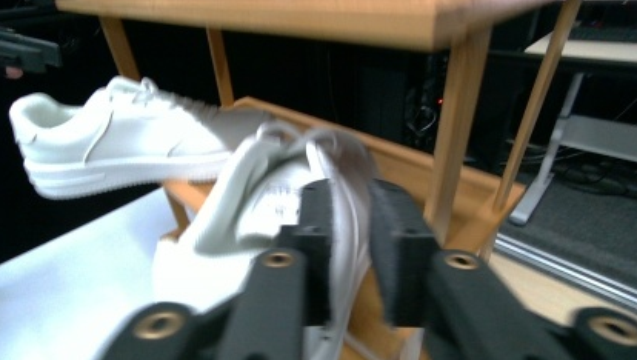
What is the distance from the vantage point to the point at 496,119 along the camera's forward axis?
159.4cm

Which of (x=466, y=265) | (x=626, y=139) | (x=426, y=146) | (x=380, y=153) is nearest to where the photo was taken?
(x=466, y=265)

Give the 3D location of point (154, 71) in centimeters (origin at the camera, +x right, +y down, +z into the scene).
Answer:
(-52.0, -34.4, 105.4)

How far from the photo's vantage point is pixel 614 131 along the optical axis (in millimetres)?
1468

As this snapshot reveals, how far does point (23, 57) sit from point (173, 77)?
2.642 feet

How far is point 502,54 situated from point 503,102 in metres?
0.346

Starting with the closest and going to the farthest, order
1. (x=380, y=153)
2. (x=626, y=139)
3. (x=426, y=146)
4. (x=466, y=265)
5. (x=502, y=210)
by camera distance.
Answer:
(x=466, y=265), (x=502, y=210), (x=380, y=153), (x=626, y=139), (x=426, y=146)

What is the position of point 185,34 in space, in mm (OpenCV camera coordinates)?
(-433, -474, 1082)

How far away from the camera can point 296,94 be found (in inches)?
64.07

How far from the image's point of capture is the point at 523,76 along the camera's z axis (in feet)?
4.553

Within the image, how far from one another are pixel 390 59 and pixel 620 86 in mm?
1102

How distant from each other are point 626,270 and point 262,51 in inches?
66.60

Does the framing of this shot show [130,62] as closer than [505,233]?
Yes

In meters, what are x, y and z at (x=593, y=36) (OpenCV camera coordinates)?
(1.036, -0.543, 1.261)

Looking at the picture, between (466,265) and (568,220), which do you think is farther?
(568,220)

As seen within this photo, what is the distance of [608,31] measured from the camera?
127.5 cm

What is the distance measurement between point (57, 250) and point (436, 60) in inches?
75.40

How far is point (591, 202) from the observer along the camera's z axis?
164.1 cm

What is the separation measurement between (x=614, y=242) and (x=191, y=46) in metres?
1.859

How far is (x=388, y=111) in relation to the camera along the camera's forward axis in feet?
5.882

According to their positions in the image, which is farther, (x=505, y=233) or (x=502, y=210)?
(x=505, y=233)

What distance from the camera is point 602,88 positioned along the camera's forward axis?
163.4 centimetres

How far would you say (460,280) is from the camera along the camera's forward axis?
6.2cm
